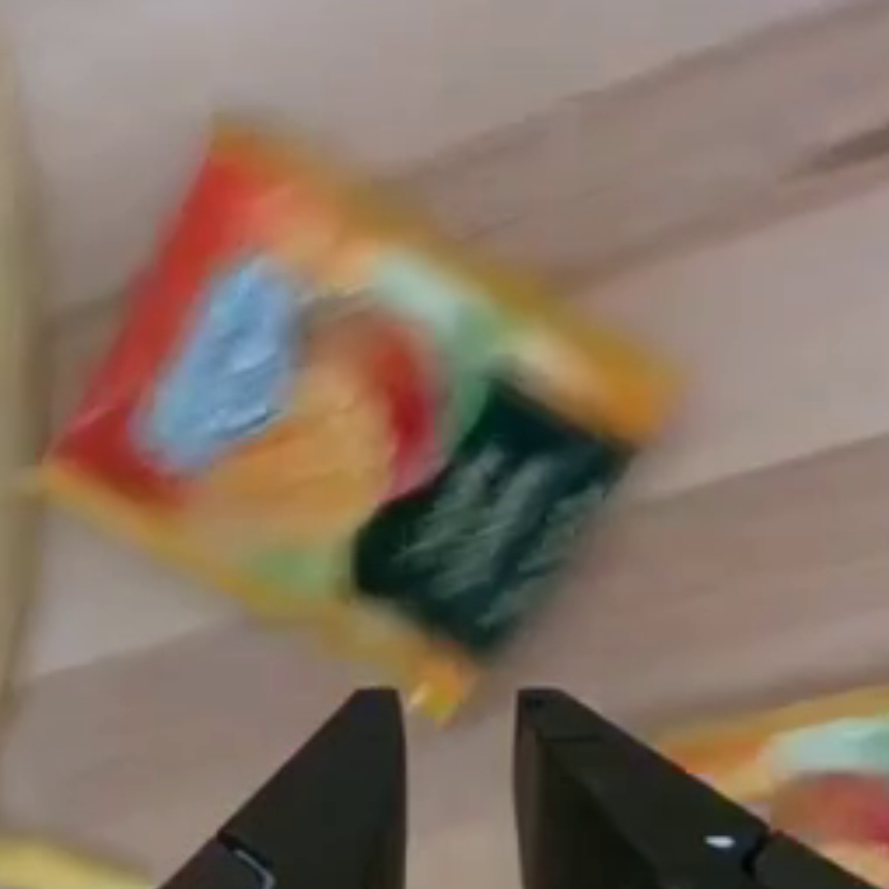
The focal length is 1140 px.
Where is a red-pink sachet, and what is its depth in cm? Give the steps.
Pixel: (351, 425)
Edges: (127, 293), (578, 549)
Apparent size = √((578 - 127)² + (549 - 293)²) = 519 px
True size ≈ 7.7 cm
Depth = focal length · true size / apparent size = 1140 · 7.7 / 519 = 16.9 cm
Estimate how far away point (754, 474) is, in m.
0.169
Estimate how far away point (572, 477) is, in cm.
16.9
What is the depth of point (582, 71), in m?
0.157
